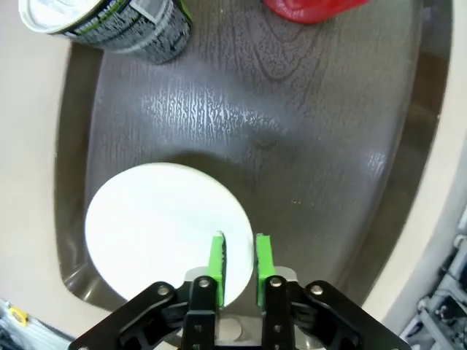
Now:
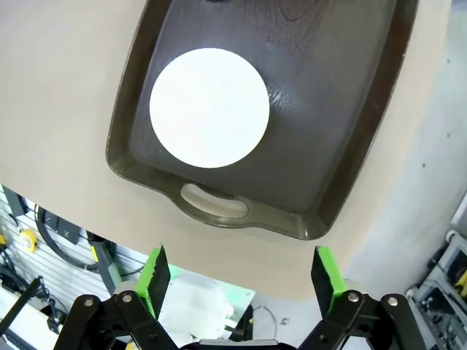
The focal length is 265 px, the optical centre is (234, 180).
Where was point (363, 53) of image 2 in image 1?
[383, 117]
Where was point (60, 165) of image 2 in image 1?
[23, 273]
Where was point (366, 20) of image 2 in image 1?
[386, 64]
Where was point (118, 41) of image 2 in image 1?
[46, 134]
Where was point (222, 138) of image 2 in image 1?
hidden
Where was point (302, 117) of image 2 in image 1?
[303, 221]
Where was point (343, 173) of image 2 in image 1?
[358, 277]
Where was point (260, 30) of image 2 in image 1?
[231, 104]
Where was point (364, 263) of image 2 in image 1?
hidden
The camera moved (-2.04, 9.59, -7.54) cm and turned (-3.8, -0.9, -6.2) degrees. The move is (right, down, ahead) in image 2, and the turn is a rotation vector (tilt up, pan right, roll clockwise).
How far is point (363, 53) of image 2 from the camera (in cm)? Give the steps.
Match in image 1: (383, 117)
Lens distortion: too large to triangulate
Depth: about 25.2 cm
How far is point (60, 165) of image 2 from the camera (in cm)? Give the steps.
Match in image 1: (23, 273)
Lens distortion: too large to triangulate
Depth: about 33.2 cm
